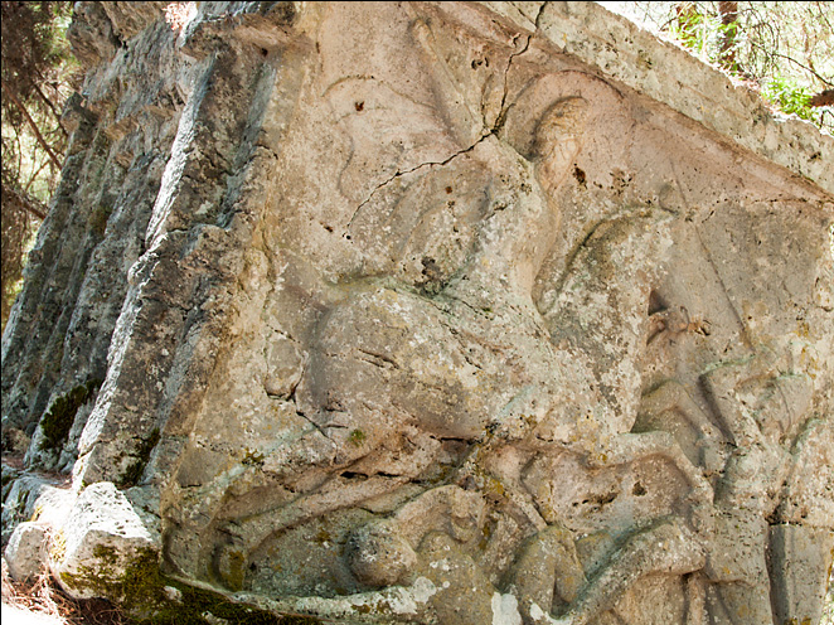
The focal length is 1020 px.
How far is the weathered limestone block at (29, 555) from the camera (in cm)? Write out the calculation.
Edge pixels: (26, 521), (26, 581)
Real span: about 18.5 cm
Span in the image = 581 - 521 = 60 px
Distance = focal length * real span / span in the image = 1020 * 18.5 / 60 = 314.5 cm
